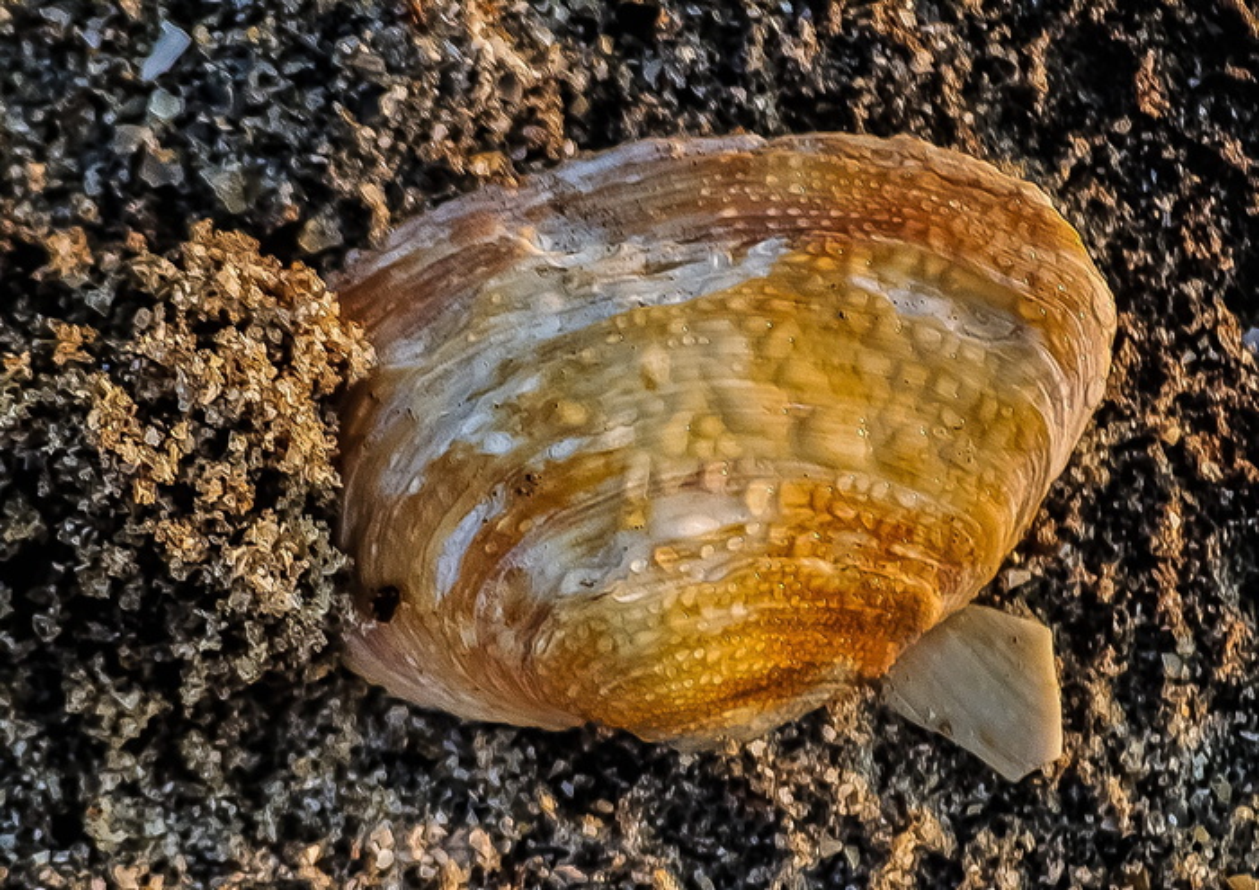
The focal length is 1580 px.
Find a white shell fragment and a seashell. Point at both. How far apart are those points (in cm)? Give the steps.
White shell fragment: pixel (984, 689), depth: about 7.4 cm
Seashell: pixel (718, 437), depth: about 6.5 cm
Gap in the image plane: about 1.7 cm
Depth gap = 7.4 - 6.5 = 0.9 cm
Total distance = sqrt(gap in the image plane^2 + depth gap^2) = sqrt(1.7^2 + 0.9^2) = 1.9 cm
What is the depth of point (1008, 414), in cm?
6.8
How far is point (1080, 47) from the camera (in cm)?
7.6
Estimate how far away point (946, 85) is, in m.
0.073
